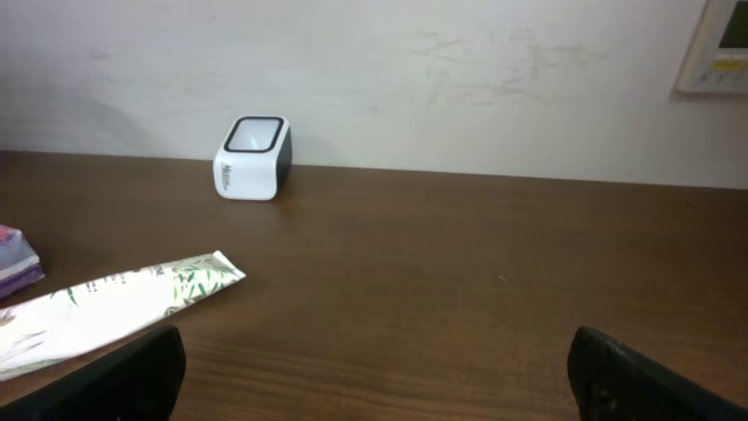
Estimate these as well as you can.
depth at the purple packet @ (21, 274) (cm) = 36.5
the purple packet @ (21, 274) lateral position vs fingertips (cm; count right as positive) = -34.0
